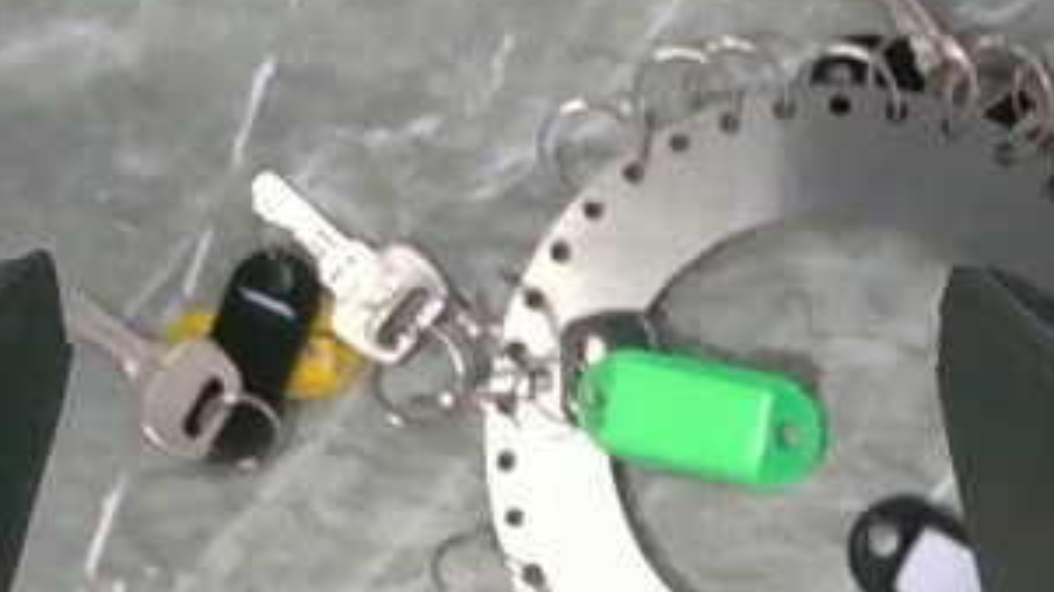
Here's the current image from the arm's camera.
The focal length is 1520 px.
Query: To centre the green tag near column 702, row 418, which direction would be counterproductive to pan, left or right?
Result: left
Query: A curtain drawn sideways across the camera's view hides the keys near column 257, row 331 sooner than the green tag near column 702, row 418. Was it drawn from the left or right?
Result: left
